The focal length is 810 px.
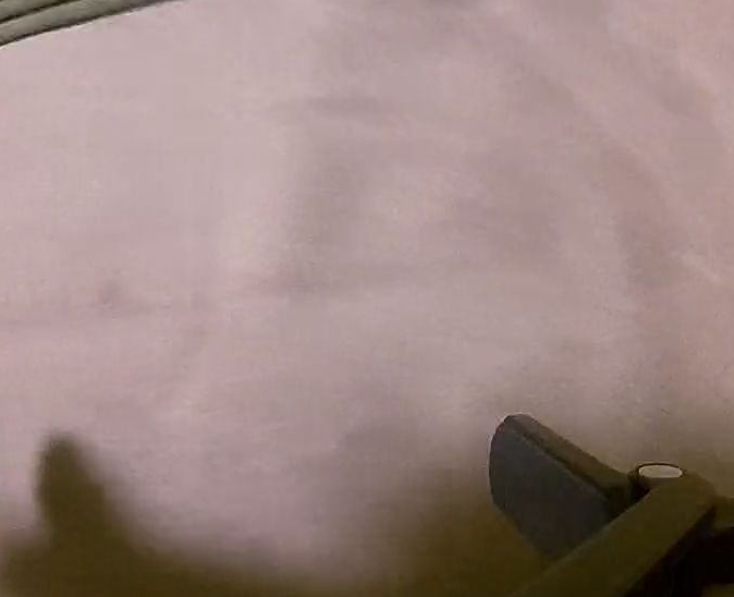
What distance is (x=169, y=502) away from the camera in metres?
0.17

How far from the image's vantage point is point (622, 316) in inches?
7.52

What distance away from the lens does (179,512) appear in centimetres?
17.3

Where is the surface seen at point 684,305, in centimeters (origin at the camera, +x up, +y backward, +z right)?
(-0.3, -19.2, 8.0)

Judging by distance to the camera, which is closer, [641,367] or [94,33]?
[641,367]

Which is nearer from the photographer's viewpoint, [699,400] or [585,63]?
[699,400]

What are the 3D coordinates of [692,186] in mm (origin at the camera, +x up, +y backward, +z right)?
(28, -205, 89)

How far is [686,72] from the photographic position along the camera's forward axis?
0.22 meters

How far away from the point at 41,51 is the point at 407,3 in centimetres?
11.3

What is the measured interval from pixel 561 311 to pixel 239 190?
85mm

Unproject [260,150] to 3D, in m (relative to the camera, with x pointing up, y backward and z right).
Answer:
(0.038, -0.205, -0.027)

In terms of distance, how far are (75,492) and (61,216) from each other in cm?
7.3

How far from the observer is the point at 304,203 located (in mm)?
198

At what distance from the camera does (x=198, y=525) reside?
0.17 m

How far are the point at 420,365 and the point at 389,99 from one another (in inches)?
2.93

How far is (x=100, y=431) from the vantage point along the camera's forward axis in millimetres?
179

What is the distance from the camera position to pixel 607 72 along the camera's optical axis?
22.1 cm

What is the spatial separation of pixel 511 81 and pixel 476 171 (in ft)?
0.11

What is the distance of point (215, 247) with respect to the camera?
19.4cm

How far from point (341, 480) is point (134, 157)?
100 millimetres
